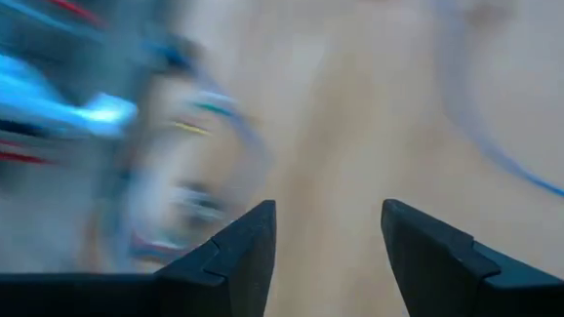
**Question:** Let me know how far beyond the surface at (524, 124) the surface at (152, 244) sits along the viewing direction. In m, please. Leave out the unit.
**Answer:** 0.161

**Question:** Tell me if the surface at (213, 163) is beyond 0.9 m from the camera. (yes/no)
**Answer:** No.

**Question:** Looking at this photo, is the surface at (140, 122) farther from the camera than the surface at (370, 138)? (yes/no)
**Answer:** Yes.

